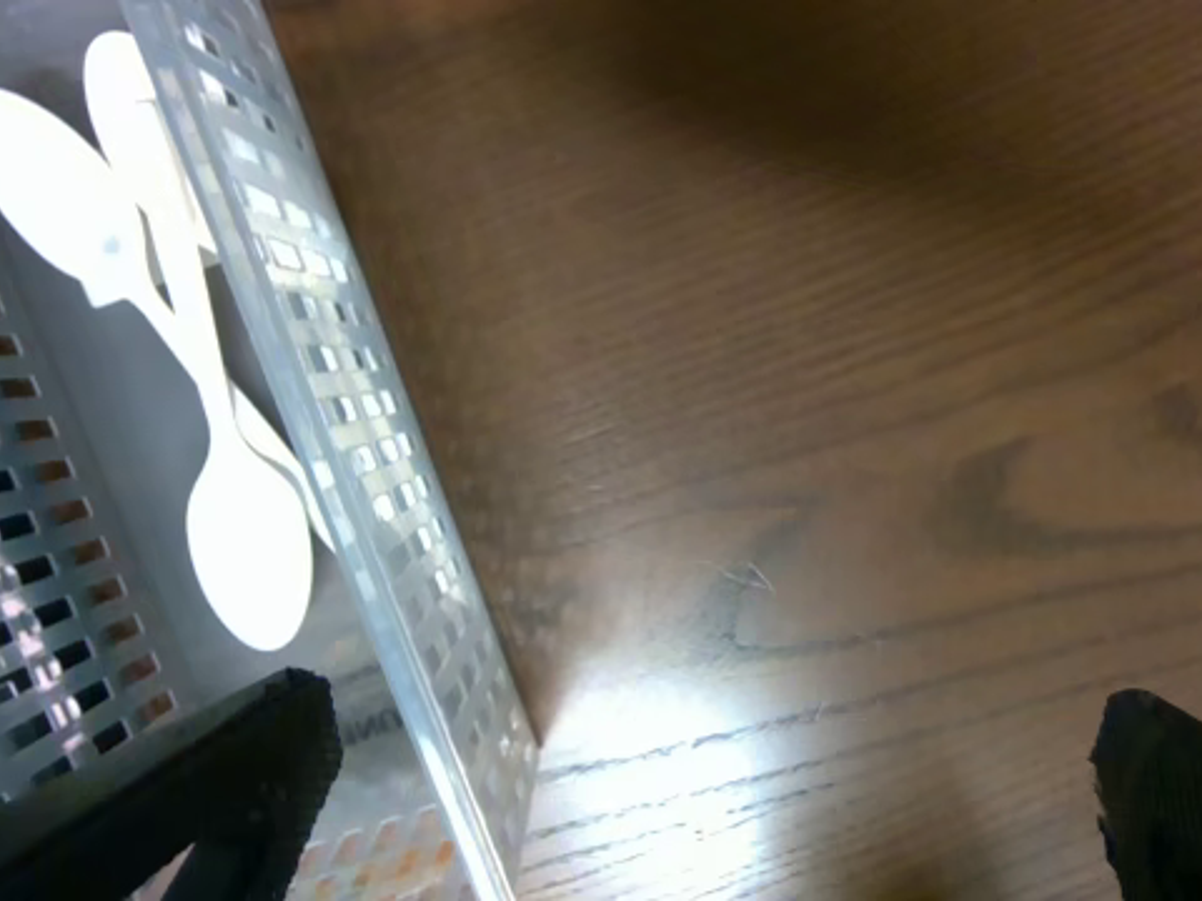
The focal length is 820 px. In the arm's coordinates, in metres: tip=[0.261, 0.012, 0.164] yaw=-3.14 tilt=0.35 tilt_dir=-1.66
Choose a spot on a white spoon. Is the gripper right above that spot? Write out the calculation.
White spoon: pixel (51, 186)
Spot straight below the gripper: (693, 510)
Offset right in the image ~ -0.192 m
Offset up in the image ~ 0.099 m
Image right, in the arm's axes = (cos(yaw), sin(yaw)) = (cos(-3.14), sin(-3.14)) = (-1.000, -0.002)
Image up, in the arm's axes = (-sin(yaw), cos(yaw)) = (0.002, -1.000)
Move = offset right * image right + offset up * image up = -0.192 * (-1.000, -0.002) + 0.099 * (0.002, -1.000) = (0.192, -0.099) m
Target = tip + move = (0.261, 0.012) + (0.192, -0.099) = (0.453, -0.087) m
Length of the move = sqrt(0.192**2 + (-0.099)**2) = 0.216 m
Lined up (within 0.02 m)? 0.216 >= 0.02, so no
